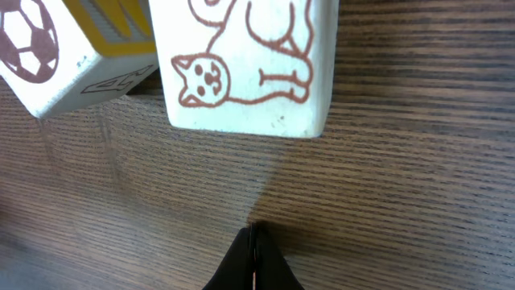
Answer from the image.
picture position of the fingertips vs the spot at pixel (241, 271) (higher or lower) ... higher
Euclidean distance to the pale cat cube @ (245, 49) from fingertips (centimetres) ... 7
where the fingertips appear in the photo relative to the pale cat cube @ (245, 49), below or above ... below
